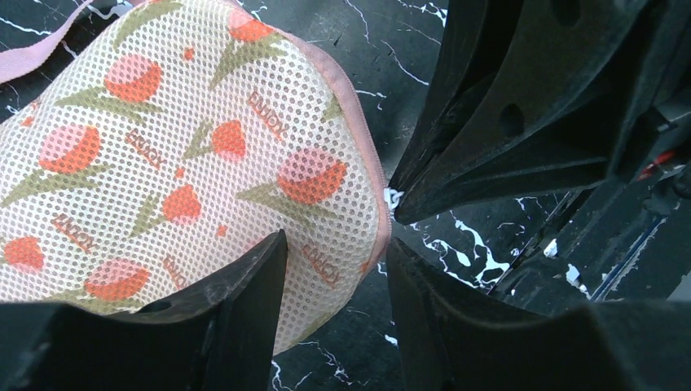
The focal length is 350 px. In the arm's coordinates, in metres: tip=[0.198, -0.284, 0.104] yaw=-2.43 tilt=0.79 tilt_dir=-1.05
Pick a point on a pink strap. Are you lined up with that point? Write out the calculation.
Pink strap: pixel (20, 60)
Spot straight below the gripper: (334, 243)
Offset right in the image ≈ -0.169 m
Offset up in the image ≈ 0.093 m
Image right, in the arm's axes = (cos(yaw), sin(yaw)) = (cos(-2.43), sin(-2.43)) = (-0.757, -0.653)
Image up, in the arm's axes = (-sin(yaw), cos(yaw)) = (0.653, -0.757)
Move = offset right * image right + offset up * image up = -0.169 * (-0.757, -0.653) + 0.093 * (0.653, -0.757) = (0.189, 0.040) m
New position = tip + move = (0.198, -0.284) + (0.189, 0.040) = (0.387, -0.244) m
Length of the move = sqrt(0.189^2 + 0.040^2) = 0.193 m
Lined up (within 0.02 m)? 0.193 >= 0.02, so no
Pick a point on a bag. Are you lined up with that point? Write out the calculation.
Bag: pixel (188, 147)
Spot straight below the gripper: (334, 243)
Offset right in the image ≈ -0.063 m
Offset up in the image ≈ 0.041 m
Image right, in the arm's axes = (cos(yaw), sin(yaw)) = (cos(-2.43), sin(-2.43)) = (-0.757, -0.653)
Image up, in the arm's axes = (-sin(yaw), cos(yaw)) = (0.653, -0.757)
Move = offset right * image right + offset up * image up = -0.063 * (-0.757, -0.653) + 0.041 * (0.653, -0.757) = (0.074, 0.010) m
New position = tip + move = (0.198, -0.284) + (0.074, 0.010) = (0.272, -0.274) m
Length of the move = sqrt(0.074^2 + 0.010^2) = 0.075 m
Lined up (within 0.02 m)? 0.075 >= 0.02, so no
